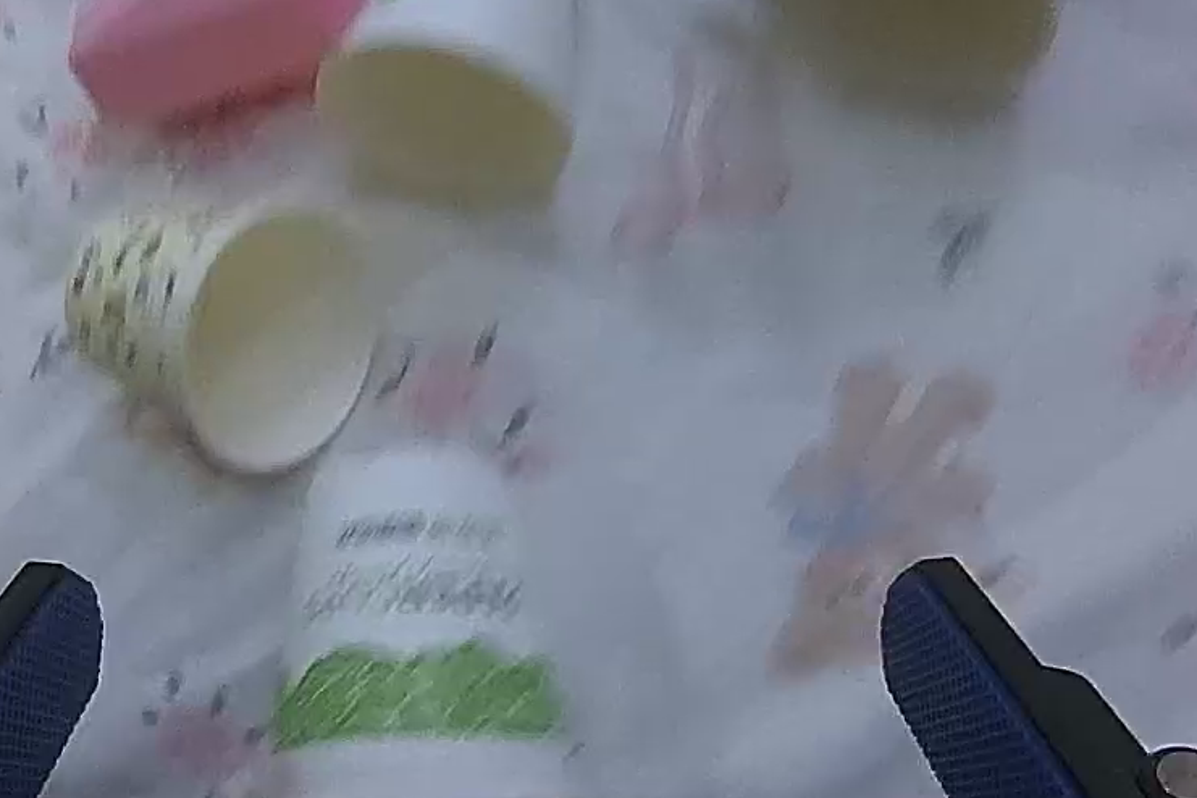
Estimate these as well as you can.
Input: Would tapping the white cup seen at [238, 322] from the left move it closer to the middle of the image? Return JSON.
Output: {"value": "yes"}
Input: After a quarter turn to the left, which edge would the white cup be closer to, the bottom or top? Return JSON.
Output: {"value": "bottom"}
